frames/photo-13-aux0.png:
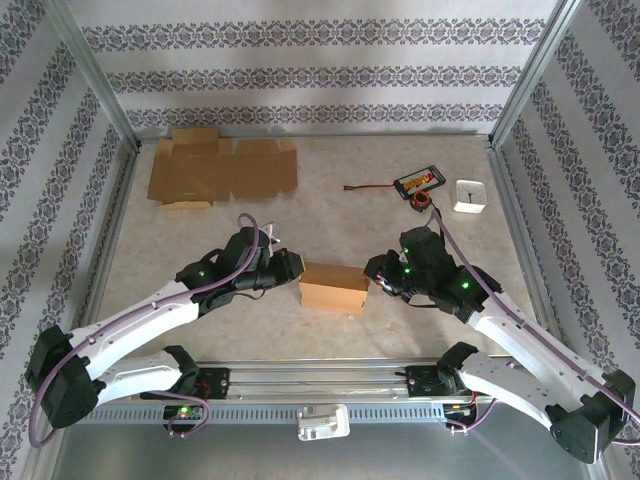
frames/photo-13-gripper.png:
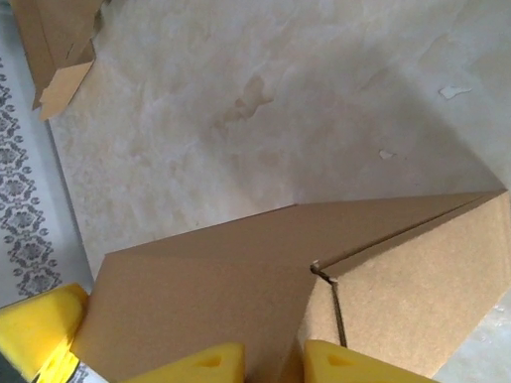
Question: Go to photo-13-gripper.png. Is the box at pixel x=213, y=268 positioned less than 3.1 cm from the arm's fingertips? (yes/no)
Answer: no

